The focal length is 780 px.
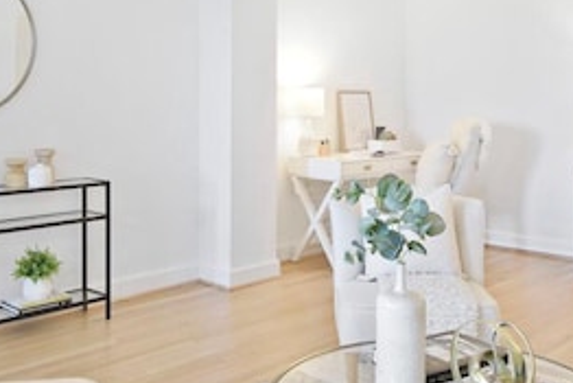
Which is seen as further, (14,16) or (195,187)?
(195,187)

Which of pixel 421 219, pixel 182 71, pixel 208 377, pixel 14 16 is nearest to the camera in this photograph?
pixel 421 219

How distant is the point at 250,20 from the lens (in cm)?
473

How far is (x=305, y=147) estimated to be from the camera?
5.56m

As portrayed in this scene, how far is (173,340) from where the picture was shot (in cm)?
375

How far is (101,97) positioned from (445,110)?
3.01 m

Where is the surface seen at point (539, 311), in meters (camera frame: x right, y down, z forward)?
(1.37, 0.65, 4.24)

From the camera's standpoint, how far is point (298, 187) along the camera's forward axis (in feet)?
17.7

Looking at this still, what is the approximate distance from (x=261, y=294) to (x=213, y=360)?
116 centimetres

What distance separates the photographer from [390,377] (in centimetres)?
191

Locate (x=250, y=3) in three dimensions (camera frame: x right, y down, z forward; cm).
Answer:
(-22, -115, 472)

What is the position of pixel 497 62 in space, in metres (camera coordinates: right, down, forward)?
(1.62, -0.99, 5.89)

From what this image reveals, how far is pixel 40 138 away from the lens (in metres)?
4.07

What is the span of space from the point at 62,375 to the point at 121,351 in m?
0.35

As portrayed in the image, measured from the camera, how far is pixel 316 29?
5.70m

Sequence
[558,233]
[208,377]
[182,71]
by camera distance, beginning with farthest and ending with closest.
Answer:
[558,233] → [182,71] → [208,377]

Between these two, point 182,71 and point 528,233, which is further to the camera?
point 528,233

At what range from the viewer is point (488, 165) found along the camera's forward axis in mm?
6044

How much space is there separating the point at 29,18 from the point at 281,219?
7.58 feet

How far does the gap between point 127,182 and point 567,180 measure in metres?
3.12

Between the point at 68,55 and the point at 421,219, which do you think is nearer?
the point at 421,219

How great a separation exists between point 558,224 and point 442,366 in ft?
12.9

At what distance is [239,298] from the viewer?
178 inches
